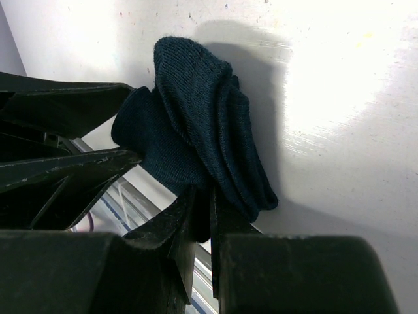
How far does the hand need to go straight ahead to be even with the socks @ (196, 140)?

0.6 centimetres ahead.

